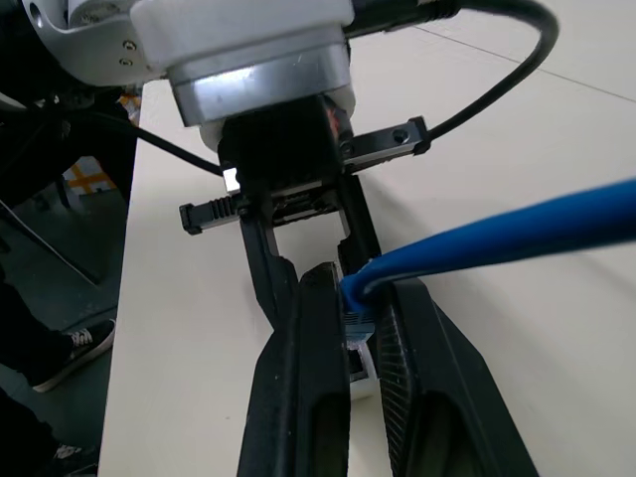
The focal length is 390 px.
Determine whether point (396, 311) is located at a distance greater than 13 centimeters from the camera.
no
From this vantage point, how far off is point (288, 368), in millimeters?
Looks like 62 millimeters.
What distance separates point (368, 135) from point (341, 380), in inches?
Around 3.8 inches, point to point.
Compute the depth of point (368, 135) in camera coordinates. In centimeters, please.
It's 13.6 centimeters away.
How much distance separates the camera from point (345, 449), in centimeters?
Looks like 6.1 centimeters.
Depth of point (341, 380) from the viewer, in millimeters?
The camera is 60 millimeters from point (341, 380).
